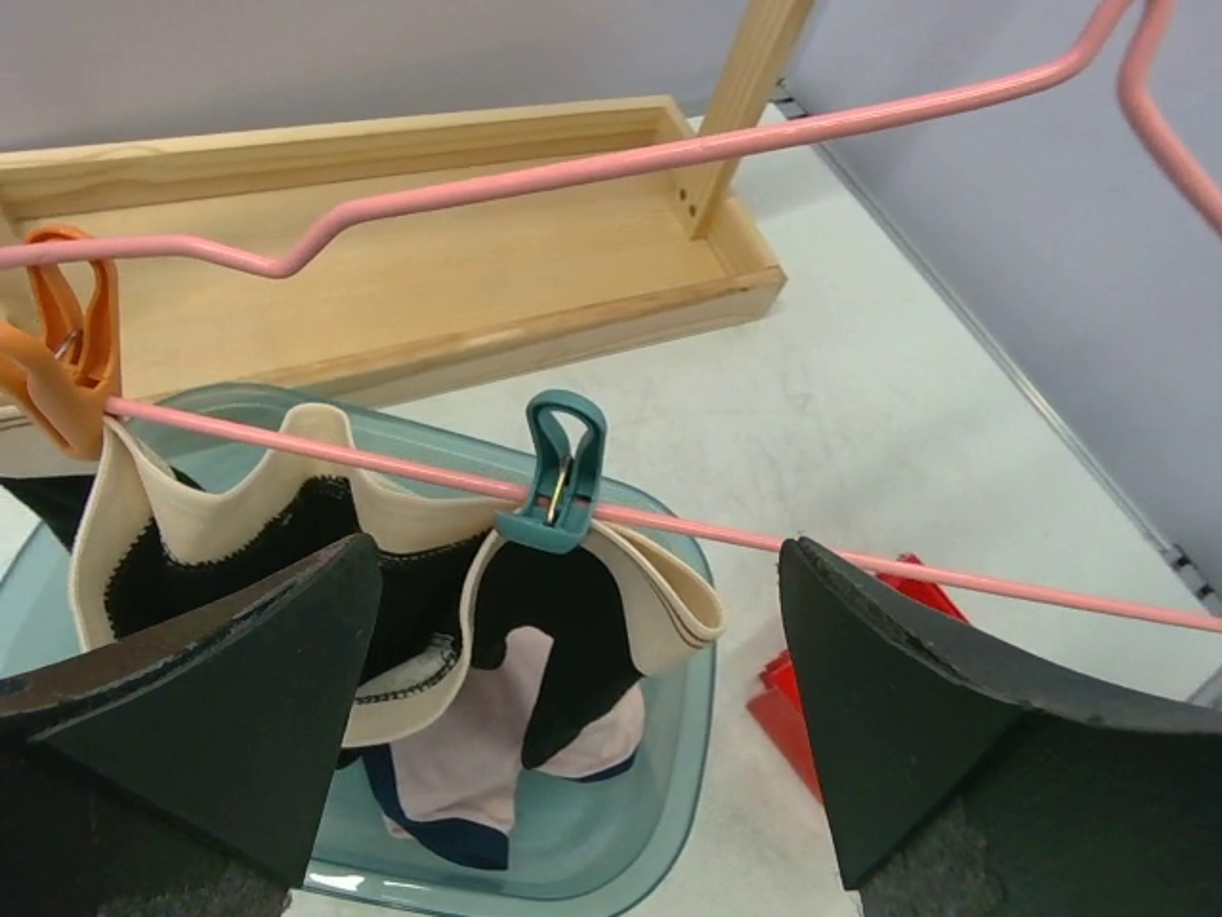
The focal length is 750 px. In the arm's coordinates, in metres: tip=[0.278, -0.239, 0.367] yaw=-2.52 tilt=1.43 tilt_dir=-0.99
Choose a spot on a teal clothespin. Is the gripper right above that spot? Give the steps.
Teal clothespin: pixel (554, 520)
Where the gripper would land: (465, 771)
Error right in the picture ≈ -0.004 m
Error up in the picture ≈ 0.014 m
Picture right, in the arm's axes = (cos(yaw), sin(yaw)) = (cos(-2.52), sin(-2.52)) = (-0.813, -0.582)
Picture up, in the arm's axes = (-sin(yaw), cos(yaw)) = (0.582, -0.813)
Move = error right × picture right + error up × picture up = -0.004 × (-0.813, -0.582) + 0.014 × (0.582, -0.813) = (0.011, -0.009) m
Goal = tip + move = (0.278, -0.239) + (0.011, -0.009) = (0.289, -0.248) m
Length of the move = √(0.011² + (-0.009)²) = 0.014 m
Lined up (within 0.02 m)? 0.014 < 0.02, so yes
